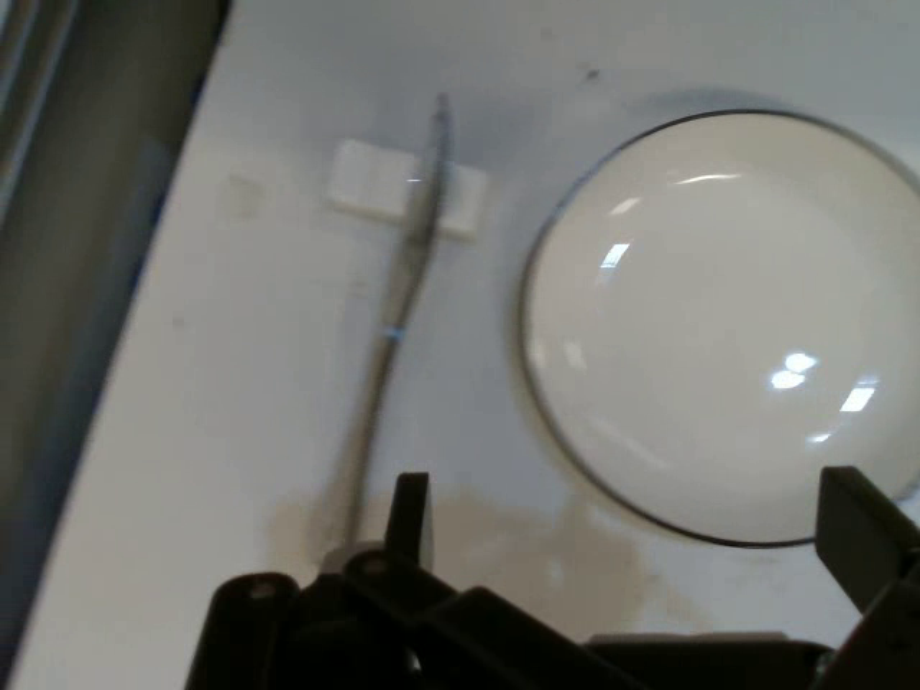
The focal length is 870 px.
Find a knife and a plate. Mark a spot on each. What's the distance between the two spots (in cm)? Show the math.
Knife: pixel (394, 308), depth ~ 41.7 cm
Plate: pixel (719, 316), depth ~ 39.2 cm
Gap in the image plane ~ 14.8 cm
Depth gap = 41.7 - 39.2 = 2.5 cm
Distance = sqrt(gap in the image plane**2 + depth gap**2) = sqrt(14.8**2 + 2.5**2) = 15.0 cm
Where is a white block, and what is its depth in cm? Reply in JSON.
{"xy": [378, 184], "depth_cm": 41.0}
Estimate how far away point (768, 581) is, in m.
0.379
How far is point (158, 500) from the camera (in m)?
0.423
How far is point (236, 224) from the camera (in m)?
0.433
